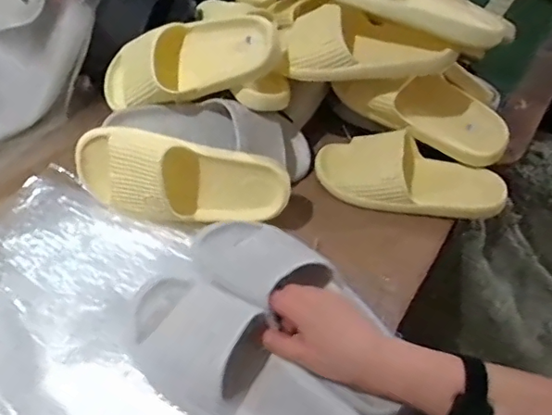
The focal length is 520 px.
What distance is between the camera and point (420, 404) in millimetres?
492

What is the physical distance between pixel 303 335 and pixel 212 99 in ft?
1.14

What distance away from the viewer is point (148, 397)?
1.781 ft

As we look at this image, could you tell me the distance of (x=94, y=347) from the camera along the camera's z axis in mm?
561

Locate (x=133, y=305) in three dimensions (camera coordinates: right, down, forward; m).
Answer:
(-0.161, 0.111, 0.591)

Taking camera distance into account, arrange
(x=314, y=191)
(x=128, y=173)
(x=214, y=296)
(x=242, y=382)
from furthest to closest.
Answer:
(x=314, y=191)
(x=128, y=173)
(x=214, y=296)
(x=242, y=382)

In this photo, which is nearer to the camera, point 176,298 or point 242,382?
point 242,382

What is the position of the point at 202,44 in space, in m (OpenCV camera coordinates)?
(-0.099, -0.218, 0.702)

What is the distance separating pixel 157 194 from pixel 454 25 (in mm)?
412

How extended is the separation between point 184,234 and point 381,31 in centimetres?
37.4

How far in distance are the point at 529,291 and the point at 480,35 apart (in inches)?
15.64

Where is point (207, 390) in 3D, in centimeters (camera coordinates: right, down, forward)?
(-6.5, 17.1, 48.9)

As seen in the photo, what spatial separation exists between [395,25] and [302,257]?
0.33 m

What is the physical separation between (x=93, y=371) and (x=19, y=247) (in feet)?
0.60

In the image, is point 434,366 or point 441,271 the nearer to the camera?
point 434,366

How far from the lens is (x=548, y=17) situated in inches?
42.44

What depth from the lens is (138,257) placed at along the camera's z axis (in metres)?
0.63

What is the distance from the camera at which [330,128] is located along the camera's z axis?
840mm

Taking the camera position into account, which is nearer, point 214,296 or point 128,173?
point 214,296

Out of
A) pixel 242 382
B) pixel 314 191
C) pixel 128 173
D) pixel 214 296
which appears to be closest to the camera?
pixel 242 382

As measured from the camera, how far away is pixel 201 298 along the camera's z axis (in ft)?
1.83

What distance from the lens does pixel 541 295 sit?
2.597ft

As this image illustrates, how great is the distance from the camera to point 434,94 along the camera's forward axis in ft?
2.52
